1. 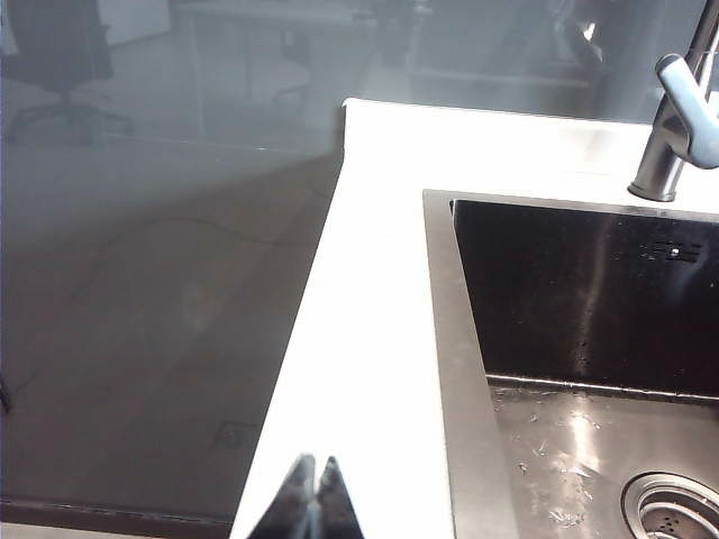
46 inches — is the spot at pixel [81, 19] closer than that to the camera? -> yes
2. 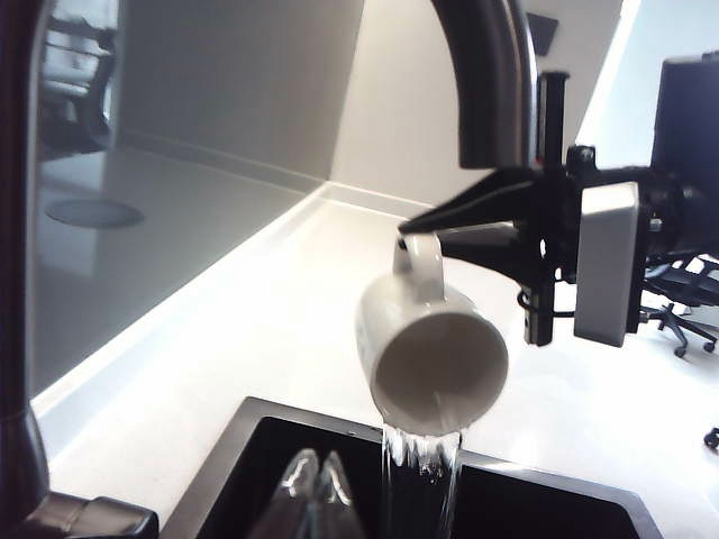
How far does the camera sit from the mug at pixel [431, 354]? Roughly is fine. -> about 13 inches
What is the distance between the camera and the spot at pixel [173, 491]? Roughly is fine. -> about 15 inches
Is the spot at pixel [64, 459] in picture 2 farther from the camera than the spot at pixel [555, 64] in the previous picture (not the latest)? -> no
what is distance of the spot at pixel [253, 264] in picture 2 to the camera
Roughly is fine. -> about 32 inches
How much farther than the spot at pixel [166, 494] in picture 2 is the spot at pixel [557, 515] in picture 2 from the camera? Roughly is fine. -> about 4 inches
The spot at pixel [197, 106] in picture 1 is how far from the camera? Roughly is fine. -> about 23 inches
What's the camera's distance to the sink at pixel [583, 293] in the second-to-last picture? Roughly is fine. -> about 20 inches
